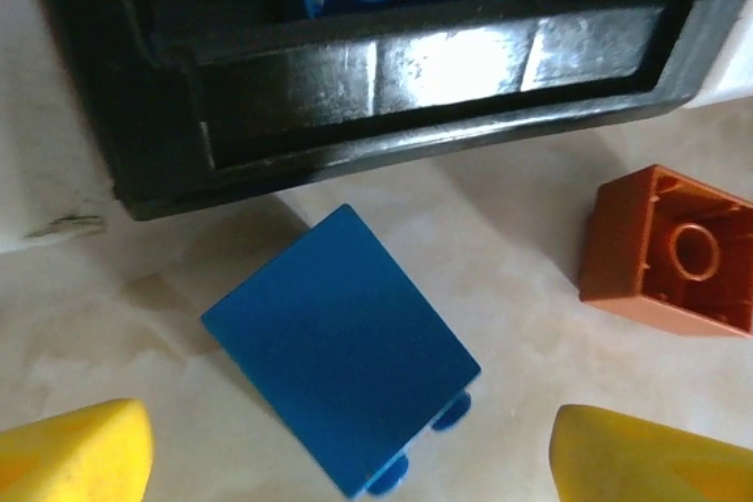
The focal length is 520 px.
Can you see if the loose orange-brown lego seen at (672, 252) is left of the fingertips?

Nope.

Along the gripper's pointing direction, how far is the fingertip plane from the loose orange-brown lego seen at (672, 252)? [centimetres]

3.3cm.

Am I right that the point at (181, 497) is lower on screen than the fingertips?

Yep.

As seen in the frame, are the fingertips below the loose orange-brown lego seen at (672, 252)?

Yep.

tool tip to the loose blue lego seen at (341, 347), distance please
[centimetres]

1.9cm.

